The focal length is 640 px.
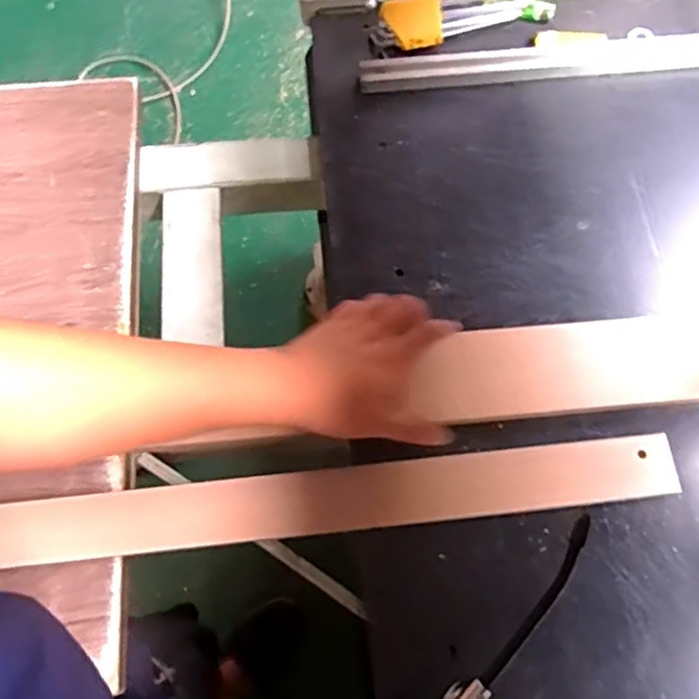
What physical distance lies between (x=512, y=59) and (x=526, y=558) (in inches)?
20.33

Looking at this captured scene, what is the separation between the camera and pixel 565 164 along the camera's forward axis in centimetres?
64.2

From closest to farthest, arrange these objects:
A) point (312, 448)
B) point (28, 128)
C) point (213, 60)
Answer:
point (312, 448)
point (28, 128)
point (213, 60)

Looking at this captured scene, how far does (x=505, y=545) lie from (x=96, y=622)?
12.88 inches

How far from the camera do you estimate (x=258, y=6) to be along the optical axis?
174.2 centimetres

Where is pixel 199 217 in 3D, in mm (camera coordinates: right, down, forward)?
(-154, -135, 665)

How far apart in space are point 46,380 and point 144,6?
1697 millimetres

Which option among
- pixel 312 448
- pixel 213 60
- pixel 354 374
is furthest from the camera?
pixel 213 60

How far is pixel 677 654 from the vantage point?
482 millimetres

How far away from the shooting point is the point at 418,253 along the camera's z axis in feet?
2.011

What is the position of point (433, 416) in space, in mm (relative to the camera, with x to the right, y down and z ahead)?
(71, 56, 532)

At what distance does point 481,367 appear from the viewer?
54.6 cm

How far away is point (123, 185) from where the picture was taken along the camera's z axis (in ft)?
2.094

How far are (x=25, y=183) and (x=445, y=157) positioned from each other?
0.417 meters

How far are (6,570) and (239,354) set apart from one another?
262mm

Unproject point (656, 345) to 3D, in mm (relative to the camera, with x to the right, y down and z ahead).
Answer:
(271, -3, 552)

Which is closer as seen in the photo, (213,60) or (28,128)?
(28,128)

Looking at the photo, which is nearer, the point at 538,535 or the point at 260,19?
the point at 538,535

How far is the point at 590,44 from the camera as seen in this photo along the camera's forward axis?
2.268 feet

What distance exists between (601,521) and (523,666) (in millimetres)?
131

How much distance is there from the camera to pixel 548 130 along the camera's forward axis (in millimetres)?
658

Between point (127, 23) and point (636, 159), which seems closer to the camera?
point (636, 159)

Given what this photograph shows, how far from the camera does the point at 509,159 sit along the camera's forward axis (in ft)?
2.115
